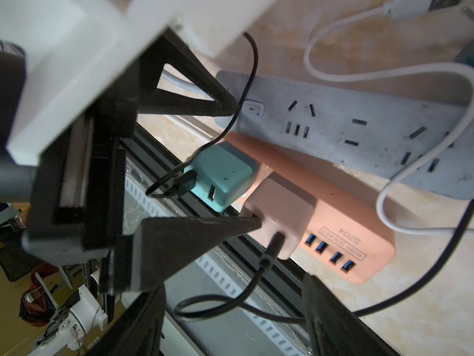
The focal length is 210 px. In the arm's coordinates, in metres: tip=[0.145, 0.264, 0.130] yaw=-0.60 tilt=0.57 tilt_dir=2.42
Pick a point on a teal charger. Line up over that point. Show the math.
Teal charger: at (225, 169)
Spot straight below the gripper: (261, 251)
Offset right in the image ≈ -0.043 m
Offset up in the image ≈ 0.029 m
Image right, in the arm's axes = (cos(yaw), sin(yaw)) = (cos(-0.60), sin(-0.60)) = (0.825, -0.565)
Image up, in the arm's axes = (-sin(yaw), cos(yaw)) = (0.565, 0.825)
Move = offset right × image right + offset up × image up = -0.043 × (0.825, -0.565) + 0.029 × (0.565, 0.825) = (-0.019, 0.048) m
Goal = tip + move = (0.145, 0.264) + (-0.019, 0.048) = (0.126, 0.312) m
Length of the move = √((-0.019)² + 0.048²) = 0.052 m
Already lined up (within 0.02 m)? 0.052 ≥ 0.02, so no
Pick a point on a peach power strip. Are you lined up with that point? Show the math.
Peach power strip: at (348, 238)
Spot straight below the gripper: (261, 251)
Offset right in the image ≈ 0.042 m
Offset up in the image ≈ -0.016 m (measured parallel to the ground, though from here the point appears above the landing spot)
Image right, in the arm's axes = (cos(yaw), sin(yaw)) = (cos(-0.60), sin(-0.60)) = (0.825, -0.565)
Image up, in the arm's axes = (-sin(yaw), cos(yaw)) = (0.565, 0.825)
Move = offset right × image right + offset up × image up = 0.042 × (0.825, -0.565) + (-0.016) × (0.565, 0.825) = (0.026, -0.037) m
Goal = tip + move = (0.145, 0.264) + (0.026, -0.037) = (0.171, 0.227) m
Length of the move = √(0.026² + (-0.037)²) = 0.045 m
Lined up (within 0.02 m)? 0.045 ≥ 0.02, so no
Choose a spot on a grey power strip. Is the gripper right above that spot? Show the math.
Grey power strip: at (369, 131)
Spot straight below the gripper: (261, 251)
Offset right in the image ≈ 0.038 m
Offset up in the image ≈ 0.058 m
Image right, in the arm's axes = (cos(yaw), sin(yaw)) = (cos(-0.60), sin(-0.60)) = (0.825, -0.565)
Image up, in the arm's axes = (-sin(yaw), cos(yaw)) = (0.565, 0.825)
Move = offset right × image right + offset up × image up = 0.038 × (0.825, -0.565) + 0.058 × (0.565, 0.825) = (0.064, 0.026) m
Goal = tip + move = (0.145, 0.264) + (0.064, 0.026) = (0.209, 0.290) m
Length of the move = √(0.064² + 0.026²) = 0.069 m
Lined up (within 0.02 m)? 0.069 ≥ 0.02, so no
